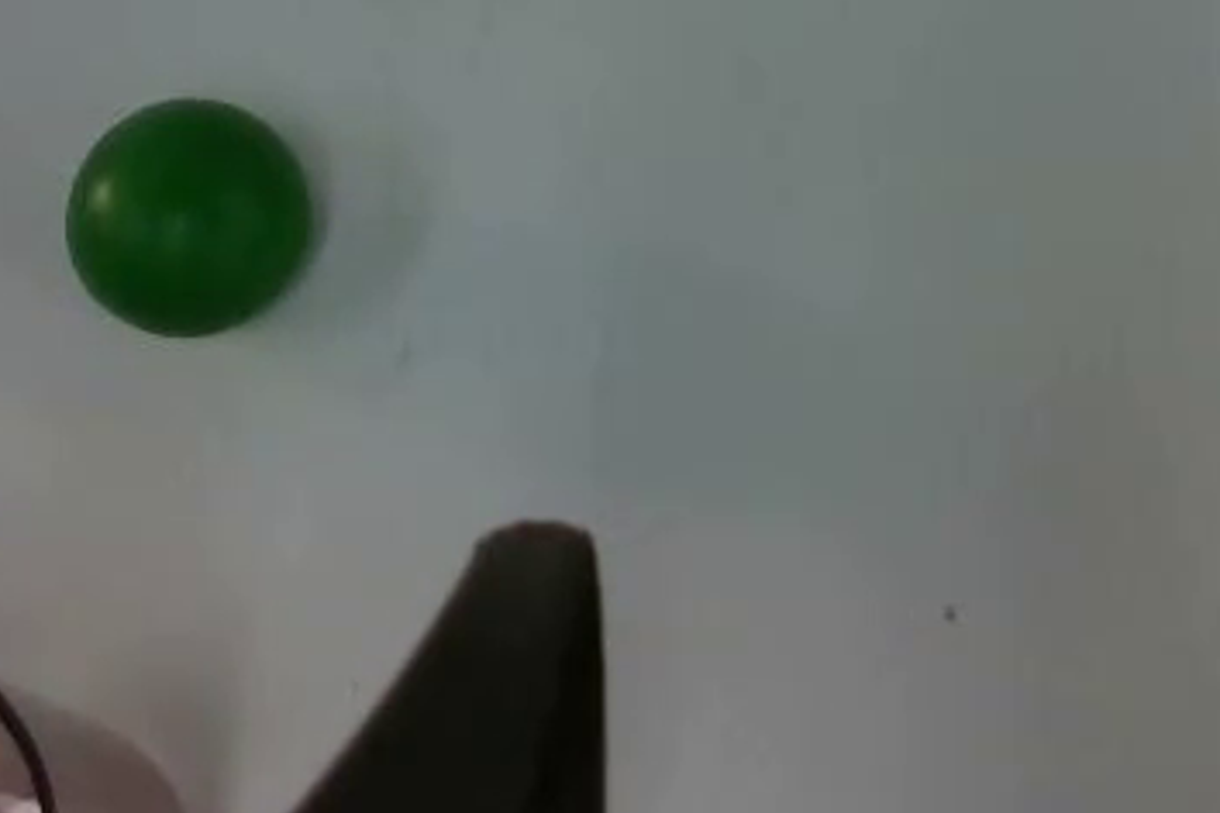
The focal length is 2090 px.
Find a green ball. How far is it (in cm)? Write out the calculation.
Position in the image: (187, 218)
Edge pixels: (102, 305), (275, 132)
Span in pixels = sqrt((275 - 102)^2 + (305 - 132)^2) = 245 px
Physical span: about 4.4 cm
Depth = focal length * physical span / span in pixels = 2090 * 4.4 / 245 = 37.5 cm
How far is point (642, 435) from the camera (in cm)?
39.9
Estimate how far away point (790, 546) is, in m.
0.390
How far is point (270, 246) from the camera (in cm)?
39.0
